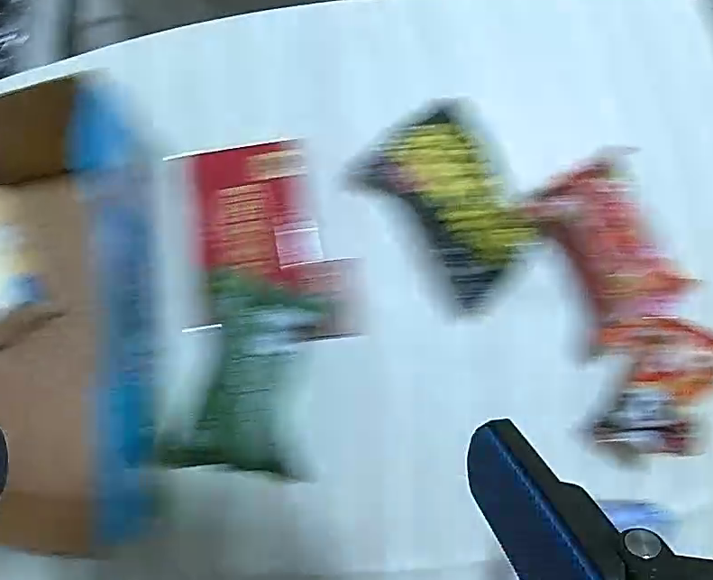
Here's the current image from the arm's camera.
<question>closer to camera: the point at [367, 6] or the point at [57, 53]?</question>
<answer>The point at [367, 6] is closest.</answer>
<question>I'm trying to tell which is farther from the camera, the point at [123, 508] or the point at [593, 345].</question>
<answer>That would be the point at [593, 345].</answer>
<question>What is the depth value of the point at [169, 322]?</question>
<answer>Roughly 34.6 cm.</answer>
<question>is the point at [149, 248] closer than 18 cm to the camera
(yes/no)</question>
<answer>No</answer>
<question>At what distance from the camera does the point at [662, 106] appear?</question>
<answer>Around 36.1 cm.</answer>
